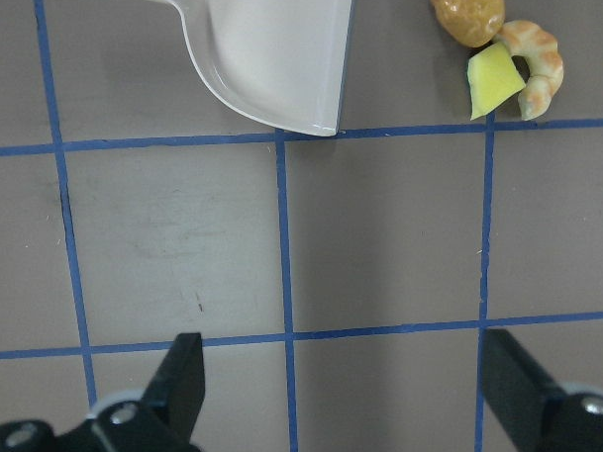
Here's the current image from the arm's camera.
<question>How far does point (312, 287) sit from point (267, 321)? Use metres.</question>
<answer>0.066 metres</answer>
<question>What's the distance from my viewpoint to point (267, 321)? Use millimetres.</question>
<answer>544 millimetres</answer>
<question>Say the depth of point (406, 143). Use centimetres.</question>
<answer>51.9 centimetres</answer>
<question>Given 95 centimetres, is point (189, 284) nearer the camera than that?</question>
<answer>yes</answer>
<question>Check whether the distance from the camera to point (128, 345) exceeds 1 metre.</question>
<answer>no</answer>
